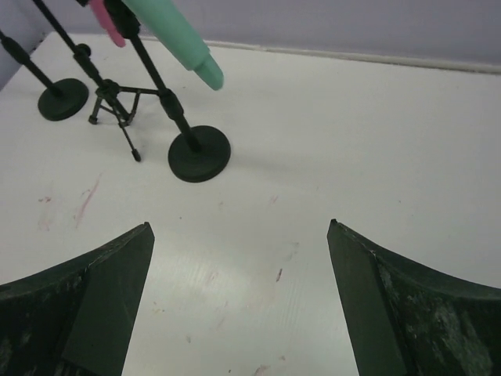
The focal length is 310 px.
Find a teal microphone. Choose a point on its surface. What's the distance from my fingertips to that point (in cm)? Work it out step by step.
Where the fingertips would meet: at (240, 230), depth ≈ 14.9 cm
Teal microphone: at (159, 15), depth ≈ 27.6 cm
Ahead = object depth - fingertip depth = 27.6 - 14.9 = 12.7 cm
Right of the fingertips ≈ -7.9 cm
Down from the fingertips ≈ -17.8 cm
Straight-line distance = sqrt(ahead^2 + right^2 + down^2) = sqrt(12.7^2 + (-7.9)^2 + (-17.8)^2) = 23.2 cm
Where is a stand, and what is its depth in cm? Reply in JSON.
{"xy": [63, 98], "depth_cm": 64.2}
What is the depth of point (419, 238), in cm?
41.5
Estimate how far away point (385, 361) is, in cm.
8.6
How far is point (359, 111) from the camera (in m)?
0.526
